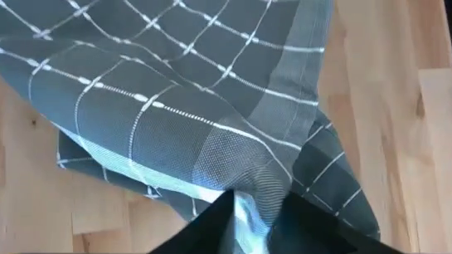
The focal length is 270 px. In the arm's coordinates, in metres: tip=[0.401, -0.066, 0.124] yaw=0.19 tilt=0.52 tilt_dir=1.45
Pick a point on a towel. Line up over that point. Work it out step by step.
Towel: at (253, 203)
Where the gripper would land: (258, 198)
Gap right in the picture ~ -0.004 m
Gap up in the picture ~ -0.001 m
Picture right, in the arm's axes = (cos(yaw), sin(yaw)) = (cos(0.19), sin(0.19)) = (0.982, 0.189)
Picture up, in the arm's axes = (-sin(yaw), cos(yaw)) = (-0.189, 0.982)
Move = gap right * picture right + gap up * picture up = -0.004 * (0.982, 0.189) + (-0.001) * (-0.189, 0.982) = (-0.004, -0.002) m
Goal = tip + move = (0.401, -0.066) + (-0.004, -0.002) = (0.397, -0.068) m
Length of the move = sqrt((-0.004)**2 + (-0.002)**2) = 0.004 m
Lined up before moving (within 0.02 m)? 0.004 < 0.02, so yes
